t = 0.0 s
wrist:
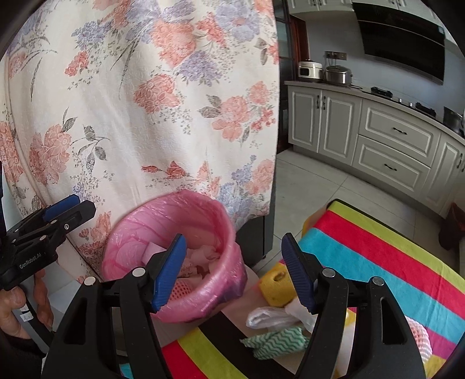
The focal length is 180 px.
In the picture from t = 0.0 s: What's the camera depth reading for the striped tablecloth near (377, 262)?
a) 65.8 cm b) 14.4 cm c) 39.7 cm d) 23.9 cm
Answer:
d) 23.9 cm
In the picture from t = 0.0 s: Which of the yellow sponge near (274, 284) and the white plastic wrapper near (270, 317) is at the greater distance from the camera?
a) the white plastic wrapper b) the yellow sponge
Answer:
b) the yellow sponge
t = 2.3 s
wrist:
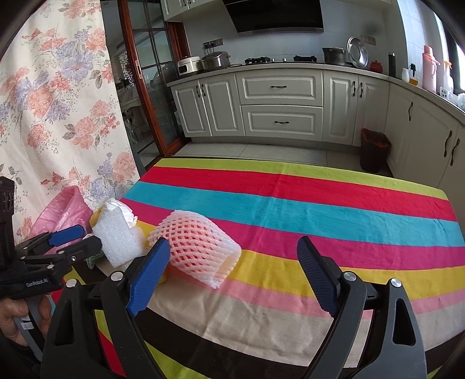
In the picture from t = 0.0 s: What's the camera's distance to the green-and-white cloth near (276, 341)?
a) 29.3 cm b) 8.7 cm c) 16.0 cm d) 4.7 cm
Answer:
c) 16.0 cm
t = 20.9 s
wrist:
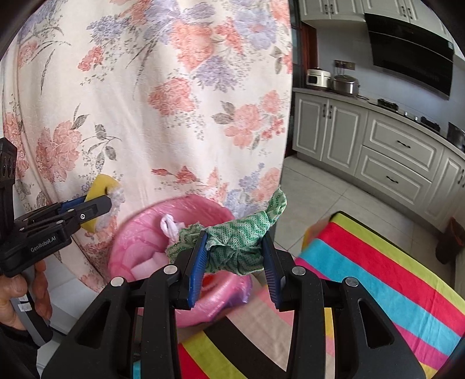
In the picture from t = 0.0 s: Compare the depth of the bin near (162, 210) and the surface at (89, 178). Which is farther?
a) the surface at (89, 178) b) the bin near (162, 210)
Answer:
b) the bin near (162, 210)
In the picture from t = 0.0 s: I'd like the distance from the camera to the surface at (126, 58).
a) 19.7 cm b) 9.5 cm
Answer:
a) 19.7 cm
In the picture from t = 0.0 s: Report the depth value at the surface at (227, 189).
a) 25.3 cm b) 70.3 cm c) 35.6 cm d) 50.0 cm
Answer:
d) 50.0 cm
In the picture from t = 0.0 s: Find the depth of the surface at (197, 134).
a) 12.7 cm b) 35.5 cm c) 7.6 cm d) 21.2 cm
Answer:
b) 35.5 cm
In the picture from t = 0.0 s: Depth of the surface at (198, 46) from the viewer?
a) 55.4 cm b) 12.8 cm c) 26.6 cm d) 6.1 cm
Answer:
c) 26.6 cm
